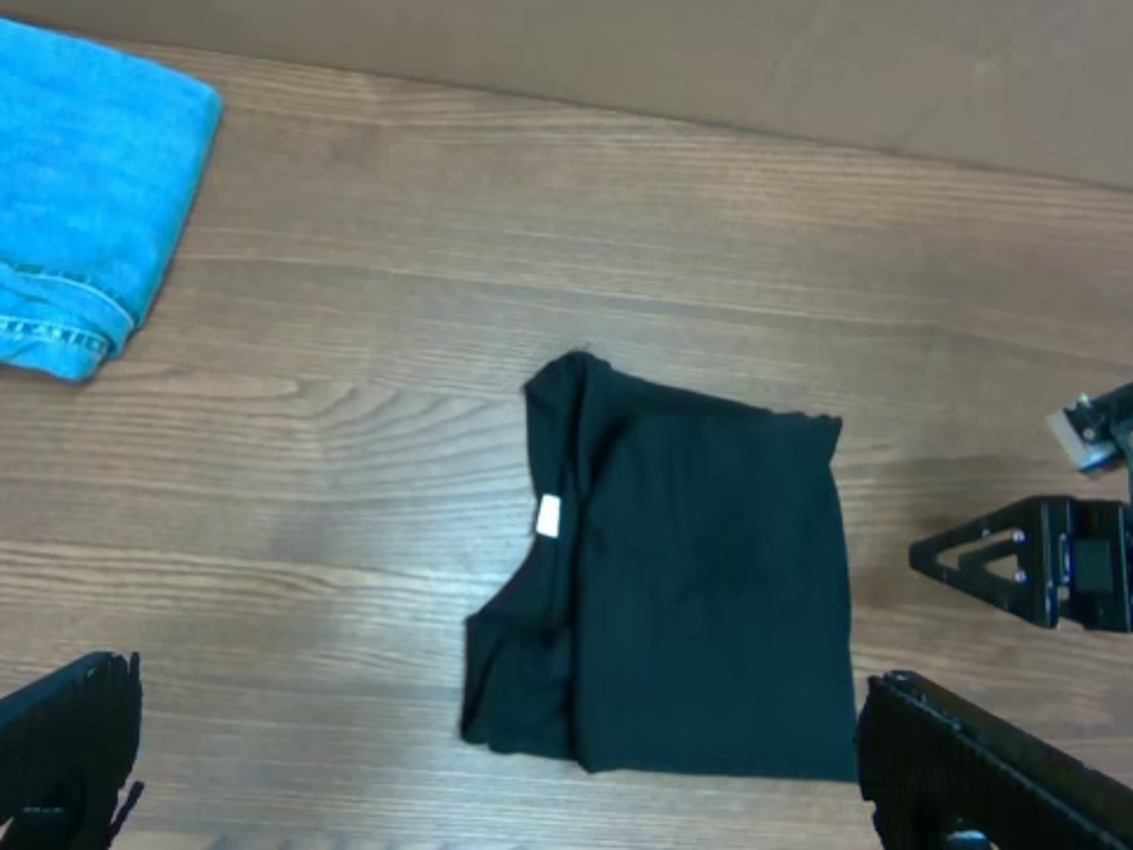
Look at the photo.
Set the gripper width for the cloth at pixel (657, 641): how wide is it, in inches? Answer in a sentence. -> The cloth at pixel (657, 641) is approximately 8.4 inches in width.
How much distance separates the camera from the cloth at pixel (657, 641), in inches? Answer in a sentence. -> The cloth at pixel (657, 641) has a depth from the camera of 19.2 inches.
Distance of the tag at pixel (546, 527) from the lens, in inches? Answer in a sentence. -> The camera is separated from the tag at pixel (546, 527) by 20.2 inches.
